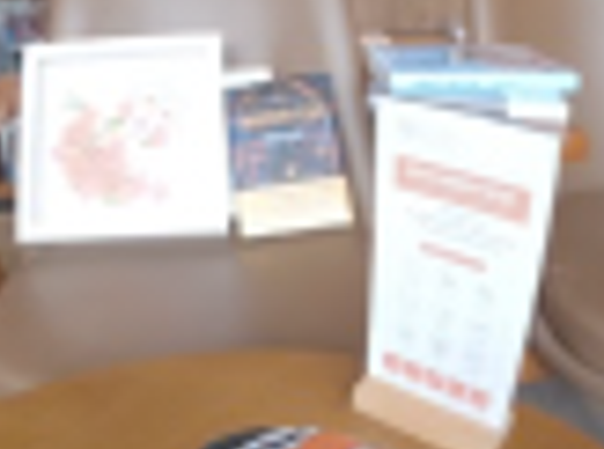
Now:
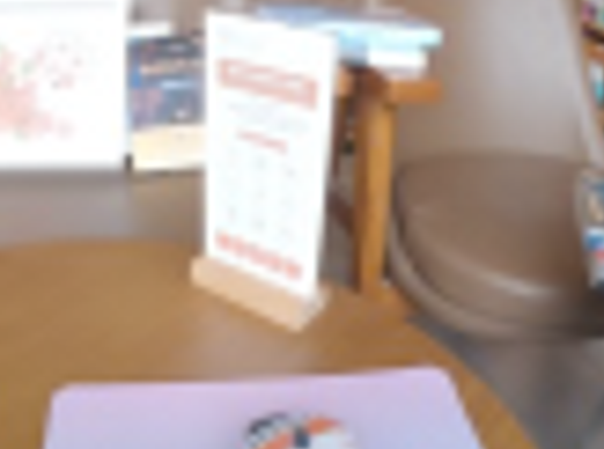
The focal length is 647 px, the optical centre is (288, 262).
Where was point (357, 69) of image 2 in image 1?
hidden
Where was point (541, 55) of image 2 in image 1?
out of view
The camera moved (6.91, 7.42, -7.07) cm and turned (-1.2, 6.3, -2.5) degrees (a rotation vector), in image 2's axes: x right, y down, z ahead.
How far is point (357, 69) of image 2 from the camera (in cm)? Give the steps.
In image 1: hidden, so can't triangulate
Estimated depth ≈ 73.3 cm
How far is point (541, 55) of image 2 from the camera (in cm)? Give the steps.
In image 1: out of view, so can't triangulate
Estimated depth ≈ 105.1 cm
